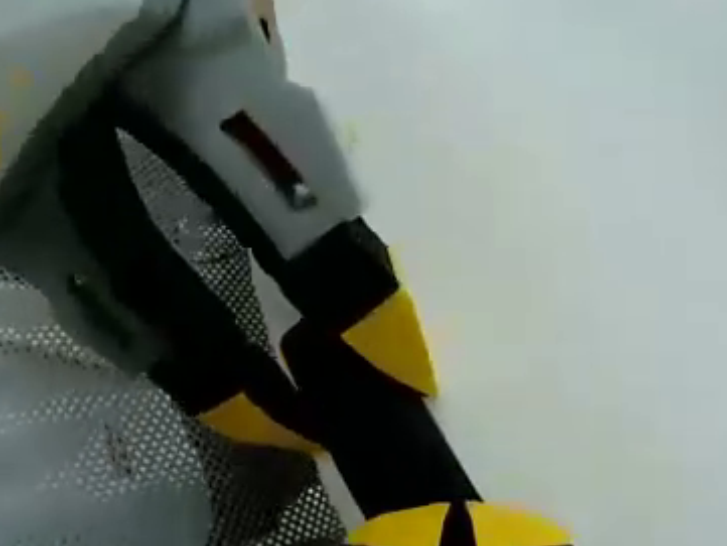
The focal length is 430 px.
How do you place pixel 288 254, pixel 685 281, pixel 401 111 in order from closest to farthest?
pixel 288 254
pixel 685 281
pixel 401 111

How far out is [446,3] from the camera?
20.1 centimetres

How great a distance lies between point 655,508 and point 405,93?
20.3 centimetres

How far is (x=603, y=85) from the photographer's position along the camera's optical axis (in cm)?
14.8

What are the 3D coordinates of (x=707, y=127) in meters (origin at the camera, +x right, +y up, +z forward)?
(0.134, 0.065, 0.123)

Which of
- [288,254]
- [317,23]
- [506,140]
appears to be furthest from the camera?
[317,23]

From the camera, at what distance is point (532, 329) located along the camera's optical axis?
0.14 m

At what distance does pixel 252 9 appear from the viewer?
0.226 feet

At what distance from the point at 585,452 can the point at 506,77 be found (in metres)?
0.16

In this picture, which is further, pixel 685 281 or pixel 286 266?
pixel 685 281

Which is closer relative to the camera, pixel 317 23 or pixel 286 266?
pixel 286 266

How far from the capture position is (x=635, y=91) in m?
0.14

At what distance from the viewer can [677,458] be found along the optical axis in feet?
0.33

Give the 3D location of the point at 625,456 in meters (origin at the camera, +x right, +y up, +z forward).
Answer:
(0.084, -0.060, 0.110)

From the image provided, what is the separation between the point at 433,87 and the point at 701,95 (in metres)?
0.12

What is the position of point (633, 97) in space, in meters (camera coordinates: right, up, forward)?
(0.108, 0.078, 0.141)

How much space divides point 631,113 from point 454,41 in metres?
0.10

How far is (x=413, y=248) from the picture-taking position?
0.540ft

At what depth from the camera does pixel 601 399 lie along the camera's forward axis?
0.390ft

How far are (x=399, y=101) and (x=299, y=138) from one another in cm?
12.4

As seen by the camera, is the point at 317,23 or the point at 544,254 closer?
the point at 544,254

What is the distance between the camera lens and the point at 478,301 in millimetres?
148

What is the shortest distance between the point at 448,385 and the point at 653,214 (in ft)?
0.32
